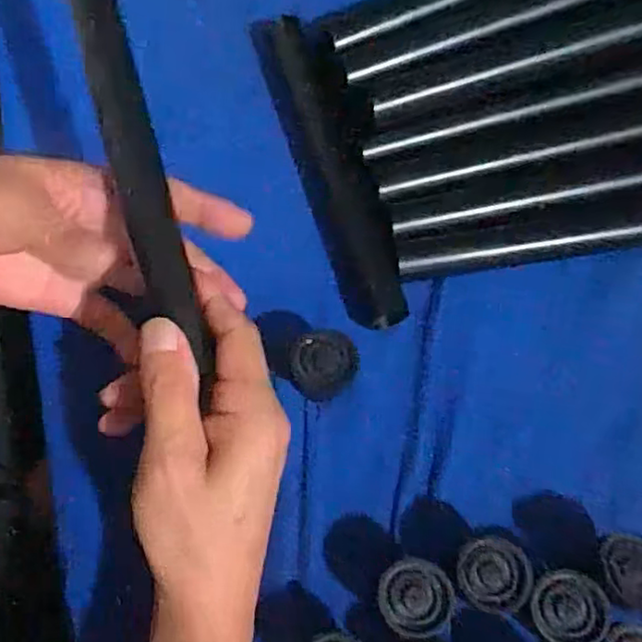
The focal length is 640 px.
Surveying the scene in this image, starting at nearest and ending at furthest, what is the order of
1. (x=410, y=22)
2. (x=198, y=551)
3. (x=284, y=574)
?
1. (x=198, y=551)
2. (x=284, y=574)
3. (x=410, y=22)

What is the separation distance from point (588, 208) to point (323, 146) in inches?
6.36

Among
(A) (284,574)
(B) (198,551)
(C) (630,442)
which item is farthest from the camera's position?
(C) (630,442)

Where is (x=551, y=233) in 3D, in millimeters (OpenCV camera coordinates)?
(133, -50, 394)

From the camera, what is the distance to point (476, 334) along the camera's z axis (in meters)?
0.38

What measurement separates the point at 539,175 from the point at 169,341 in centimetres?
25.8

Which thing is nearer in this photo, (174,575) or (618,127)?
(174,575)

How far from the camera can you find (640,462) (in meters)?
0.37

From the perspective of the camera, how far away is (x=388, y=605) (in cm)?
29.5

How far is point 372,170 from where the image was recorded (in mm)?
406

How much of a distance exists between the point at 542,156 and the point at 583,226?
52 millimetres

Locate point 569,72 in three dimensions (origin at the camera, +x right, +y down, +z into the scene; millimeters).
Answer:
(148, -148, 418)

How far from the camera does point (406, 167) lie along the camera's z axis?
408mm

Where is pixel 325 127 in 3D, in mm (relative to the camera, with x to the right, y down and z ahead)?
(2, -119, 413)

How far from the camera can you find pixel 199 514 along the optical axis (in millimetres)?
247

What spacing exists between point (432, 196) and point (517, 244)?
5.7cm

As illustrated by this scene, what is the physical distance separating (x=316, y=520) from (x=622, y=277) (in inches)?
8.90

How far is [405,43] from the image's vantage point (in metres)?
0.41

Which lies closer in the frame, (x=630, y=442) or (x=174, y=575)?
(x=174, y=575)

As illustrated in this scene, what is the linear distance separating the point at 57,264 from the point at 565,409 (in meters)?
0.28

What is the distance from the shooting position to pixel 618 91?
1.408 ft

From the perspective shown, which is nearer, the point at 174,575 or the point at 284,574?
the point at 174,575

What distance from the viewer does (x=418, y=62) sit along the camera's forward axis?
0.41 meters
